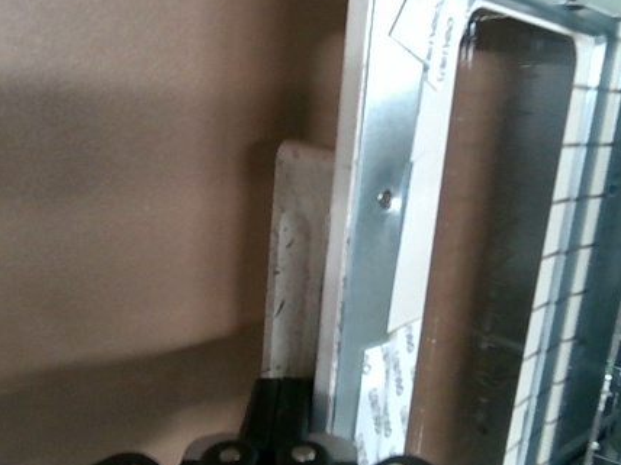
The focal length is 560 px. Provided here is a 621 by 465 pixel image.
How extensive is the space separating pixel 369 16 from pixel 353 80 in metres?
0.014

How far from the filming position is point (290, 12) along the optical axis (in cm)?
17.5

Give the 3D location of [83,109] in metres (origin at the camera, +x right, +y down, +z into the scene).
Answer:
(-0.059, -0.032, 0.146)

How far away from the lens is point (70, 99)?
5.64 inches

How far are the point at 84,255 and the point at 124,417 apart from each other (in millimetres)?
56

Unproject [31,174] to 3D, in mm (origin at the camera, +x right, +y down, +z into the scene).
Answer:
(-71, -15, 143)

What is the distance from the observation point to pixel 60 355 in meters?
0.160

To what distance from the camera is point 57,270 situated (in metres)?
0.153

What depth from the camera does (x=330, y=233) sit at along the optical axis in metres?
0.136

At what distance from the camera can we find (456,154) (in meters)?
0.239

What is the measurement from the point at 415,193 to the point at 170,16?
0.083 m

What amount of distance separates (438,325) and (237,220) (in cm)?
12.7

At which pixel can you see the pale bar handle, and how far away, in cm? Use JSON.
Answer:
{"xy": [295, 252], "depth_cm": 16.0}

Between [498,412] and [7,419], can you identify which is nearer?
[7,419]

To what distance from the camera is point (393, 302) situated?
5.85 inches

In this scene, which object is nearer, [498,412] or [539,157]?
[539,157]

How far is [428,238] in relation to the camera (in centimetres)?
15.3

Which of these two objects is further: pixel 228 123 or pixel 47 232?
pixel 228 123
